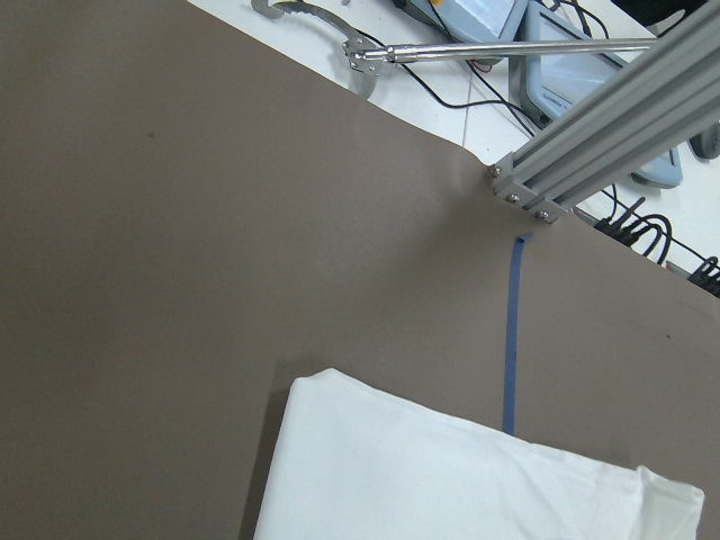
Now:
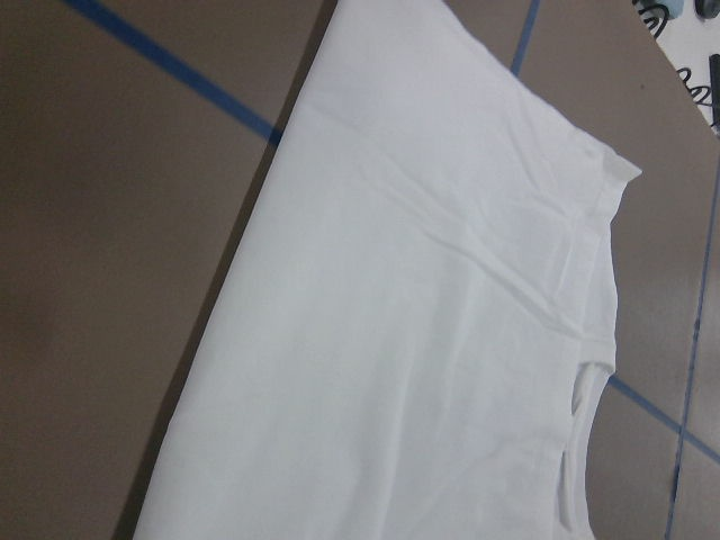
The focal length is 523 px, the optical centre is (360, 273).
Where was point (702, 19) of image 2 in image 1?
[705, 160]
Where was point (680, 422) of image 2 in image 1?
out of view
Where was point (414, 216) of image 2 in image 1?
out of view
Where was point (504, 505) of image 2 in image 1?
out of view
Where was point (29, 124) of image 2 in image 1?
out of view
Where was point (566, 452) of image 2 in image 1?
out of view
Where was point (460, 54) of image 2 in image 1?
[433, 478]
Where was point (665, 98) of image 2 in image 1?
[699, 335]
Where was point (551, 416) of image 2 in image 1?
out of view
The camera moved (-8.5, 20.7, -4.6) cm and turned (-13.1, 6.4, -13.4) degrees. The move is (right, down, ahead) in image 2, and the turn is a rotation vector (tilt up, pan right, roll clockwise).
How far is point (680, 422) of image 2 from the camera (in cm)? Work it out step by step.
Match in image 1: out of view, so can't triangulate
Depth ≈ 55.9 cm
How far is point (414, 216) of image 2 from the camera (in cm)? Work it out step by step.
Match in image 1: out of view, so can't triangulate
Depth ≈ 33.4 cm
